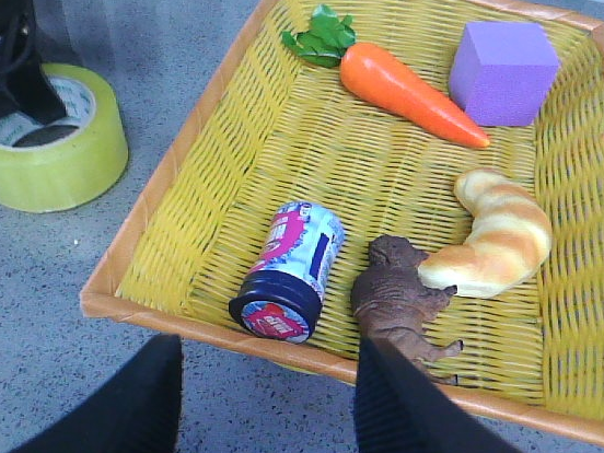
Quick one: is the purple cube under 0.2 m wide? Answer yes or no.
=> Yes
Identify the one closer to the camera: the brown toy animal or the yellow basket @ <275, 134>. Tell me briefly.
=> The brown toy animal is closer.
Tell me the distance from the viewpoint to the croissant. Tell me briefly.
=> The depth is 0.33 m.
